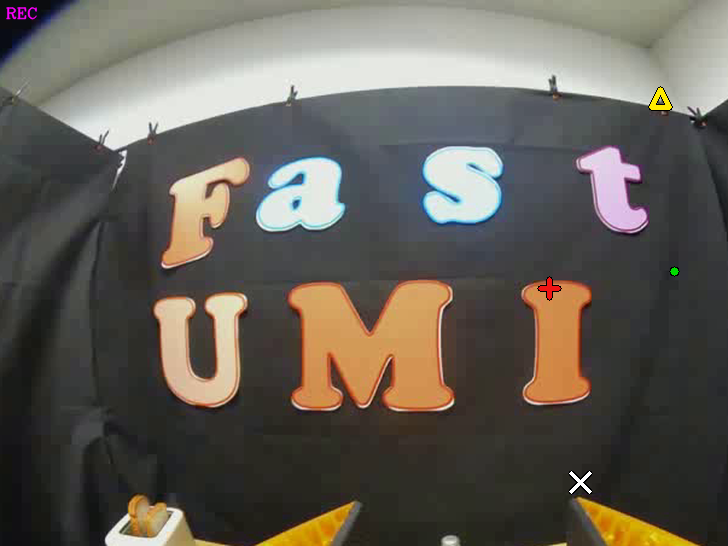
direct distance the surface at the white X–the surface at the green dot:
60.3 centimetres
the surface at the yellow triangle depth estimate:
87.2 centimetres
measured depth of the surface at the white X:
62.9 centimetres
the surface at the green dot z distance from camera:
70.7 centimetres
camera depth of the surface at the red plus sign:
74.9 centimetres
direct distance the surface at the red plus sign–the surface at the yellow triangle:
87.2 centimetres
